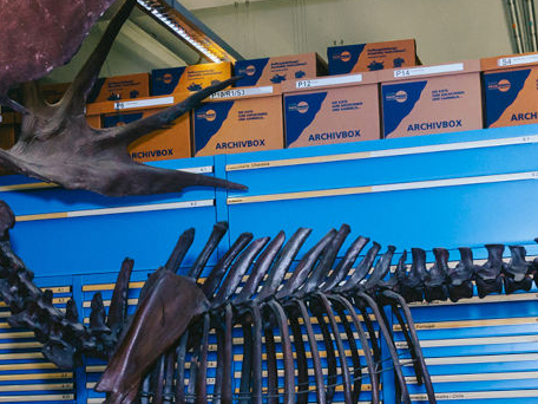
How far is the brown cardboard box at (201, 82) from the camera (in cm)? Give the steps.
Endpoints: (172, 92), (233, 67)
Actual span ≈ 33.1 cm
Apparent span = √((233 - 172)² + (92 - 67)²) = 66 px
Focal length ≈ 1010 px
Distance from the camera = focal length × actual span / apparent span = 1010 × 33.1 / 66 = 506.5 cm
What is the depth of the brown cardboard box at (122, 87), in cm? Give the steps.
Endpoints: (87, 96), (149, 91)
Actual span ≈ 31.9 cm
Apparent span = √((149 - 87)² + (96 - 91)²) = 62 px
Distance from the camera = focal length × actual span / apparent span = 1010 × 31.9 / 62 = 519.7 cm
